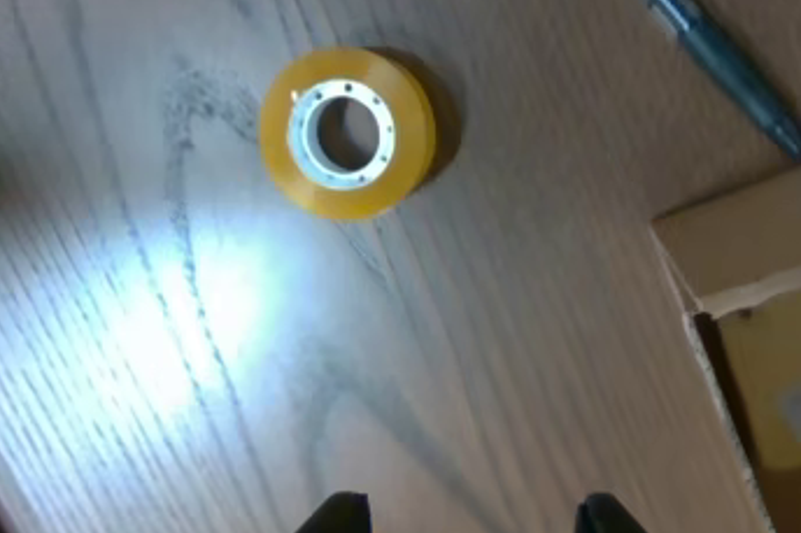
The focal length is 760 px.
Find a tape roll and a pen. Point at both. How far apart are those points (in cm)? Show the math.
Tape roll: pixel (338, 75), depth ≈ 23.8 cm
Pen: pixel (690, 24), depth ≈ 23.5 cm
Offset across the image ≈ 11.1 cm
Depth offset = 23.8 - 23.5 = 0.3 cm
Straight-line distance = √(offset across the image² + depth offset²) = √(11.1² + 0.3²) = 11.1 cm
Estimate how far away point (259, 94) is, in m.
0.261
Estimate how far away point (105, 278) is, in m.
0.285
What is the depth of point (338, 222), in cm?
26.8
